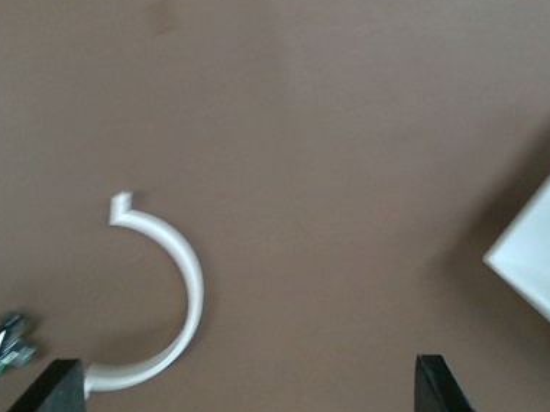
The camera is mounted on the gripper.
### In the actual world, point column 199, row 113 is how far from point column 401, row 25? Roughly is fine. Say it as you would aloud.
twenty-one centimetres

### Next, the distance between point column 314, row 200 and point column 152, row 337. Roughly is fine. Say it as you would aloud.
twenty centimetres

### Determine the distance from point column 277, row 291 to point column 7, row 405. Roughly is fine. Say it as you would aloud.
twenty-seven centimetres

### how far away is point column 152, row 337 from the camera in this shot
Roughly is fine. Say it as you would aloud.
fifty-five centimetres

